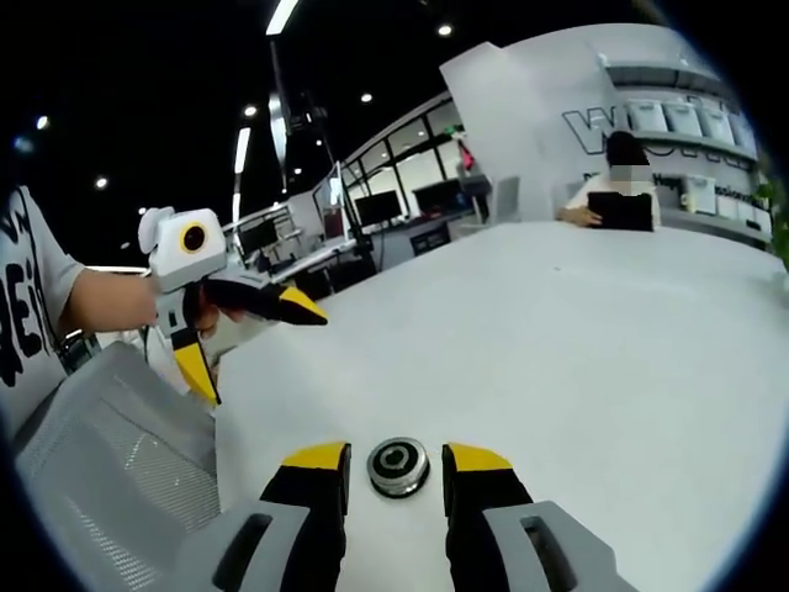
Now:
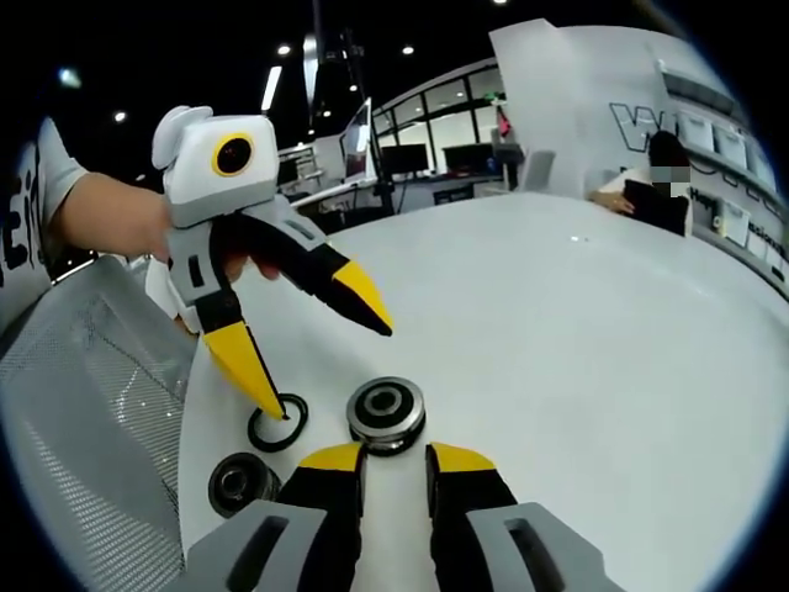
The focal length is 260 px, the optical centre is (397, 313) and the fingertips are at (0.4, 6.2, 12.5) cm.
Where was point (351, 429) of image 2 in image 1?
[372, 480]
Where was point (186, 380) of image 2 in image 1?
[213, 456]
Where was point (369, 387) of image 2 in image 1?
[382, 448]
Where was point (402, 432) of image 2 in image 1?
[412, 480]
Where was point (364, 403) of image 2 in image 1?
[379, 461]
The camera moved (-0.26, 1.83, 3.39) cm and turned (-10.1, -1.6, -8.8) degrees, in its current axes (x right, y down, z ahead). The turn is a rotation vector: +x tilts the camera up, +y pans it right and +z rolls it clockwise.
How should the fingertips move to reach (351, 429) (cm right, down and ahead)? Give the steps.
Match in image 1: (372, 480)
Lens distortion: too large to triangulate
Depth by eye ≈ 13.2 cm
Right of the camera ≈ -2.5 cm
Down from the camera ≈ 6.4 cm
From the fingertips = (right, down, depth) − fingertips = (-2.5, 6.4, 13.2) − (0.4, 6.2, 12.5) = (-2.9, 0.2, 0.7) cm
Would closing now pinch that exact spot? maybe
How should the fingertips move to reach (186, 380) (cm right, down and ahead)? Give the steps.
Match in image 1: (213, 456)
Lens distortion: too large to triangulate
Depth by eye ≈ 20.6 cm
Right of the camera ≈ -22.7 cm
Down from the camera ≈ 7.2 cm
From the fingertips = (right, down, depth) − fingertips = (-22.7, 7.2, 20.6) − (0.4, 6.2, 12.5) = (-23.1, 1.0, 8.1) cm
Would closing now pinch that exact spot? no
